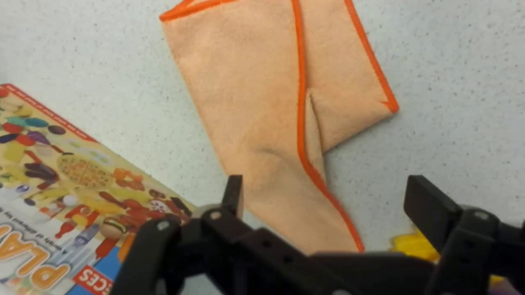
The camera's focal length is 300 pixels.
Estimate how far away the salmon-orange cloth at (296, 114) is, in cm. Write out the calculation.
Real size ≈ 17.3 cm
Endpoints: (215, 151), (384, 76)
Size in pixels = √((384 − 215)² + (151 − 76)²) = 185 px
Distance = focal length × real size ÷ size in pixels = 300 × 17.3 ÷ 185 = 28.1 cm
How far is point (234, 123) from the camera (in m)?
0.294
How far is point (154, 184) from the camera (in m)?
0.330
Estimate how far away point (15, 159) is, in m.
0.264
